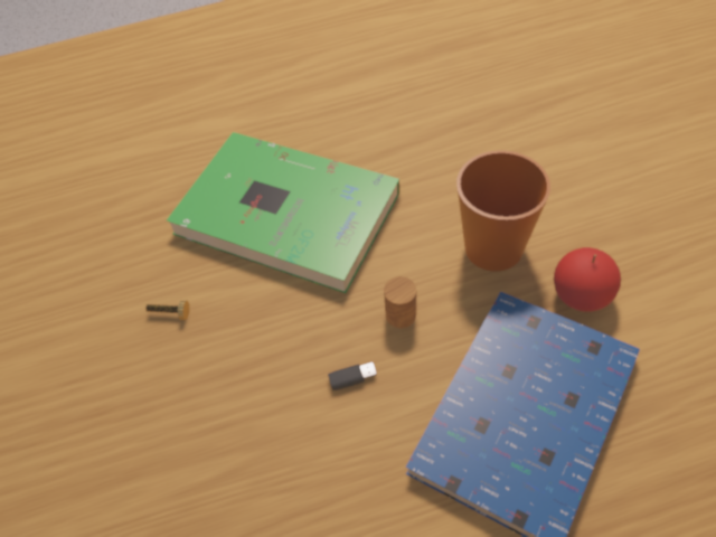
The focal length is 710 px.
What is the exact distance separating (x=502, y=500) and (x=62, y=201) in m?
0.573

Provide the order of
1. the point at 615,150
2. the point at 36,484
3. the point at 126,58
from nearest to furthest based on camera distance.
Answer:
1. the point at 36,484
2. the point at 615,150
3. the point at 126,58

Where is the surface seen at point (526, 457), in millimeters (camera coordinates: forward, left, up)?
(576, -137, -154)

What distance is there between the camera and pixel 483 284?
0.697 m

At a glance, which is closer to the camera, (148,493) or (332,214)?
(148,493)

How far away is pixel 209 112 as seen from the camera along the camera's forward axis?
87.1 cm

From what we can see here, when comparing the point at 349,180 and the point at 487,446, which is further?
the point at 349,180

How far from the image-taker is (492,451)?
0.580 meters

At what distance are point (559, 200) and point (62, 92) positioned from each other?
63.8 cm

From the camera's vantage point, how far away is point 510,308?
2.160ft

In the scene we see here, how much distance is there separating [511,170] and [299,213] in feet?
0.721

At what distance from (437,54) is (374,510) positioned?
1.911 feet

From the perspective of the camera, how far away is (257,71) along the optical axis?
91.0cm

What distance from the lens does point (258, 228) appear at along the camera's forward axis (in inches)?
28.61

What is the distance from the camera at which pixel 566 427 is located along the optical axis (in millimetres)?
588

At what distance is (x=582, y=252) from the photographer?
648mm

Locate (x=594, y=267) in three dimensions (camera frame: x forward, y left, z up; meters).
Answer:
(0.634, -0.212, 0.001)
